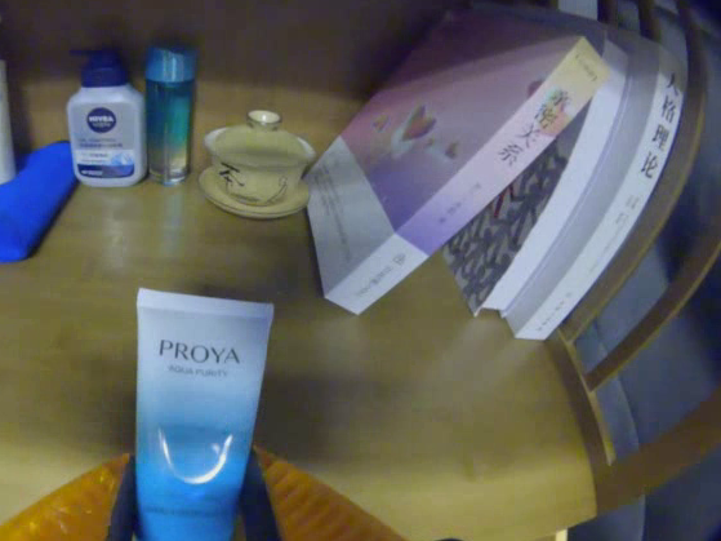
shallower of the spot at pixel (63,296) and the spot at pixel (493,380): The spot at pixel (63,296)
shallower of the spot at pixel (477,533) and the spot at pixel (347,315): The spot at pixel (477,533)
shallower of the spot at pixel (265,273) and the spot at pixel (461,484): The spot at pixel (461,484)
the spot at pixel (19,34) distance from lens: 0.16 m
